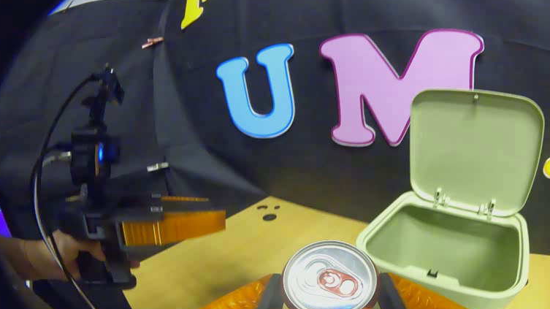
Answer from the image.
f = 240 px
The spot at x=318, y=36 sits 48.6 centimeters from the camera.
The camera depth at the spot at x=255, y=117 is 72.7 centimeters.
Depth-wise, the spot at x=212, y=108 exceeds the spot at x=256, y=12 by 29.2 centimeters.
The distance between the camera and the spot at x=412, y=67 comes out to 37.4 centimeters.
